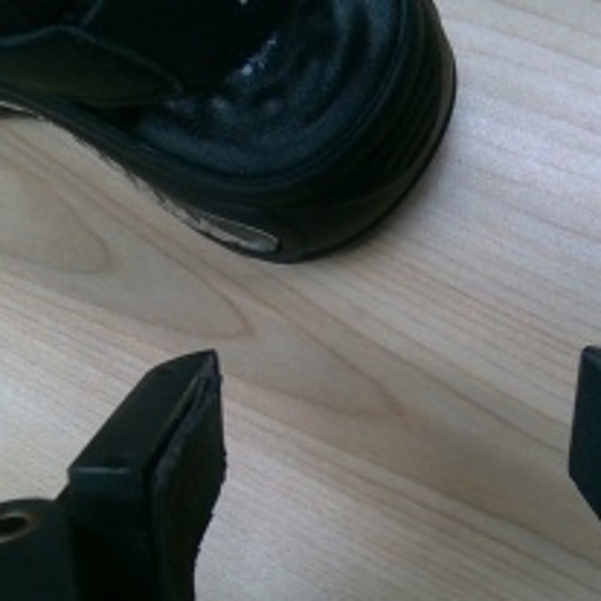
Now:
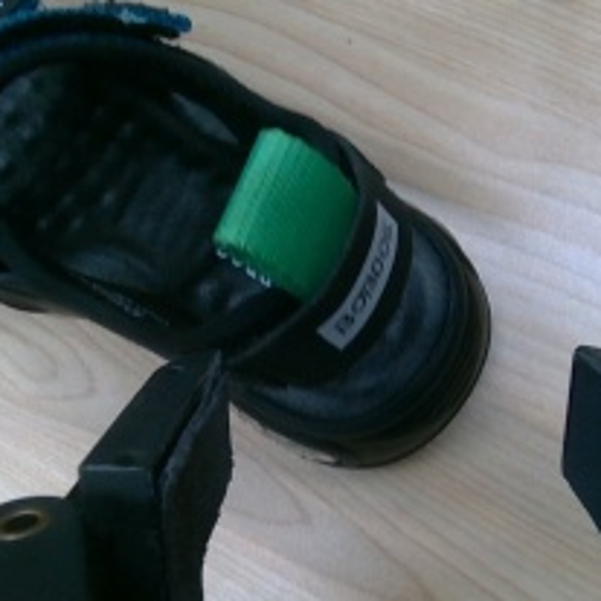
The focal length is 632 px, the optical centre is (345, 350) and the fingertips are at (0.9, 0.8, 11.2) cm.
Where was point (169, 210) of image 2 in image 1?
out of view
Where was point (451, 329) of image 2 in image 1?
[404, 50]
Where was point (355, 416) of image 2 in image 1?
[285, 169]
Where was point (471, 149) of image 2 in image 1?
out of view
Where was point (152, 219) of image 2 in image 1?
out of view
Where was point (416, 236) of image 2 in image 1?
out of view
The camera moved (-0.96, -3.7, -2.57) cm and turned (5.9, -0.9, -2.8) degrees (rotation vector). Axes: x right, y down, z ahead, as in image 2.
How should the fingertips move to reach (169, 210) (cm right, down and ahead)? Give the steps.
In image 1: out of view, so can't triangulate
Depth by eye ≈ 17.1 cm
Right of the camera = (x − centre x) × depth / focal length = (169 − 345) × 17.1 / 632 = -4.8 cm
Down from the camera = (y − centre y) × depth / focal length = (210 − 350) × 17.1 / 632 = -3.8 cm
From the fingertips = (right, down, depth) − fingertips = (-4.8, -3.8, 17.1) − (0.9, 0.8, 11.2) = (-5.7, -4.6, 5.9) cm
Between the fingers? no
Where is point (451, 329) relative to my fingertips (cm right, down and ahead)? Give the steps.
In image 1: (404, 50)
Lens distortion: small
With the camera's turn undone = (404, 50) rotated by (-5.9, 0.9, 2.8) degrees = (424, 129)
Shift in y = 129 − 329 = -200 px
Pixels from centre = 129 − 350 = -221 px
Depth = (focal length × move down − pixels from centre × move ahead) / shift = (632 × (-3.7) − (-221) × (-2.57)) / (-200) = (-2338.4 − 567.97) / (-200) = -2906.37 / (-200) = 14.5 cm
Right of the camera = (x − centre x) × depth / focal length = (451 − 345) × 14.5 / 632 = 2.4 cm
Down from the camera = (y − centre y) × depth / focal length = (329 − 350) × 14.5 / 632 = -0.5 cm
From the fingertips = (right, down, depth) − fingertips = (2.4, -0.5, 14.5) − (0.9, 0.8, 11.2) = (1.5, -1.3, 3.3) cm
Between the fingers? no
